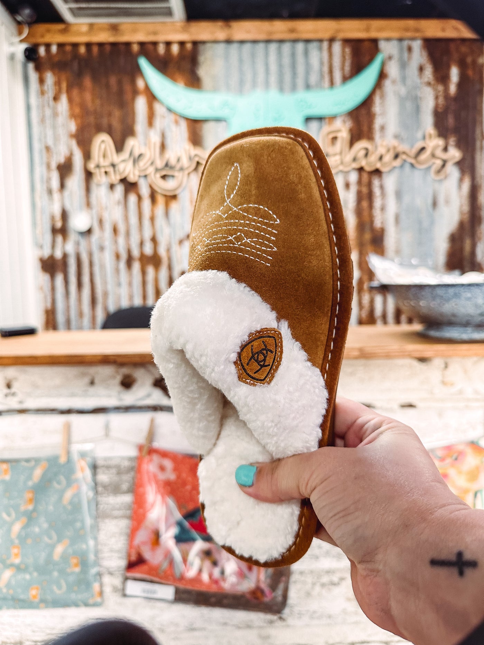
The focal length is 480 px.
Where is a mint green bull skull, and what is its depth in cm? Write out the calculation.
Location: (262, 101)
Edge pixels: (159, 101), (368, 95)
Size in pixels = sqrt((368 - 159)^2 + (101 - 95)^2) = 209 px
True size: about 85.5 cm
Distance from the camera = focal length * true size / size in pixels = 480 * 85.5 / 209 = 196.4 cm
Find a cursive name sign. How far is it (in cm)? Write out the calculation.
Location: (331, 143)
Edge pixels: (86, 164), (460, 151)
Size in pixels = sqrt((460 - 86)^2 + (164 - 151)^2) = 374 px
True size: about 155.4 cm
Distance from the camera = focal length * true size / size in pixels = 480 * 155.4 / 374 = 199.4 cm
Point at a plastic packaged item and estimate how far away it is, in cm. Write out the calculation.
Location: (188, 544)
Edge pixels: (136, 471), (274, 613)
Size in pixels = sqrt((274 - 136)^2 + (613 - 471)^2) = 198 px
True size: about 36.1 cm
Distance from the camera = focal length * true size / size in pixels = 480 * 36.1 / 198 = 87.5 cm
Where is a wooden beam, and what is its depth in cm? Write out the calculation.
Location: (248, 31)
Edge pixels: (28, 34), (470, 31)
Size in pixels = sqrt((470 - 28)^2 + (34 - 31)^2) = 442 px
True size: about 179.0 cm
Distance from the camera = focal length * true size / size in pixels = 480 * 179.0 / 442 = 194.4 cm
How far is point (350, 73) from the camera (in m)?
1.97
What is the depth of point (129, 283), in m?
2.05
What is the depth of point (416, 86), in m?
1.98
